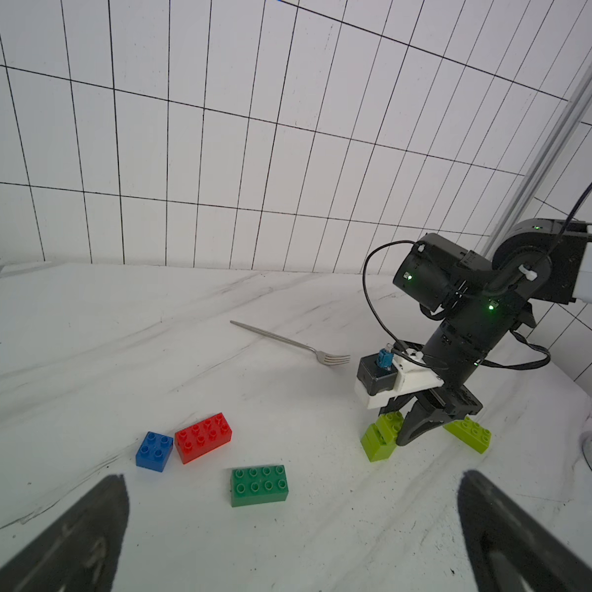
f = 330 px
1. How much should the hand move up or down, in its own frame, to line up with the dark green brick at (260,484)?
Go 25.5 cm down.
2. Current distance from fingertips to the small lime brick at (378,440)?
The gap is 38.1 cm.
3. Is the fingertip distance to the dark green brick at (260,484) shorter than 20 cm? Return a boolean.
False
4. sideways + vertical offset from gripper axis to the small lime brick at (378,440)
Shift 12.2 cm right and 26.4 cm down.
